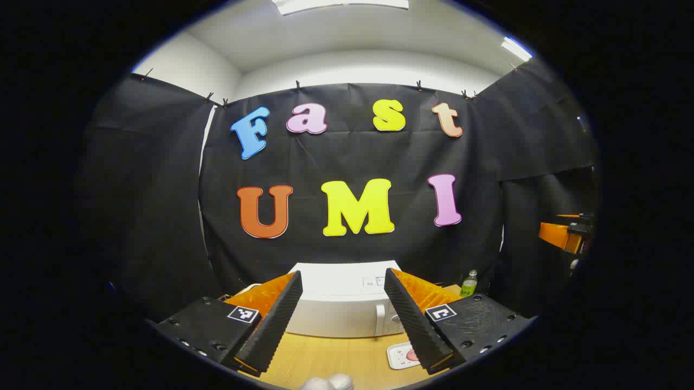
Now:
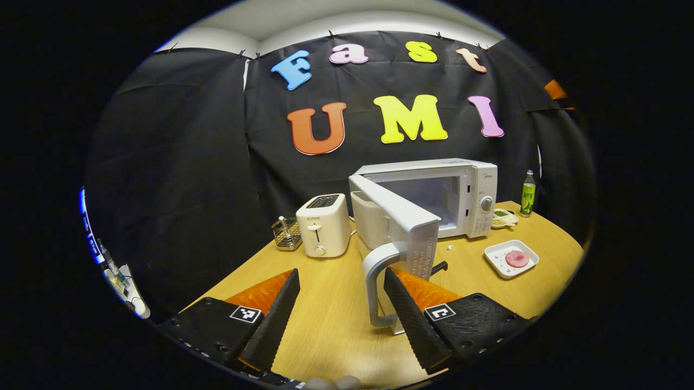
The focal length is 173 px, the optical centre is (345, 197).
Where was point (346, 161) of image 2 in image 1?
[290, 248]
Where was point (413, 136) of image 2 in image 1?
[356, 230]
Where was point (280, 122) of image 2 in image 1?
[231, 196]
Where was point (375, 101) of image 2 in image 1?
[323, 186]
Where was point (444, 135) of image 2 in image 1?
[391, 228]
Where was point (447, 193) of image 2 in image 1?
hidden
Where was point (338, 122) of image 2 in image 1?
[283, 208]
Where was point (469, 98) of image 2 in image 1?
[430, 179]
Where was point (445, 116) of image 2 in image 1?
[395, 205]
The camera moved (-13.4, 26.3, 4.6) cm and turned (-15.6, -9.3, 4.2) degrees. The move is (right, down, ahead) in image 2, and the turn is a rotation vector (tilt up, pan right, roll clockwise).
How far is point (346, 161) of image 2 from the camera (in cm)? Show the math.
Match in image 1: (290, 248)
Lens distortion: too large to triangulate
Depth by eye: about 79.2 cm
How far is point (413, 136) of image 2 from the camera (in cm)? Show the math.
Match in image 1: (356, 230)
Lens distortion: too large to triangulate
Depth by eye: about 72.8 cm
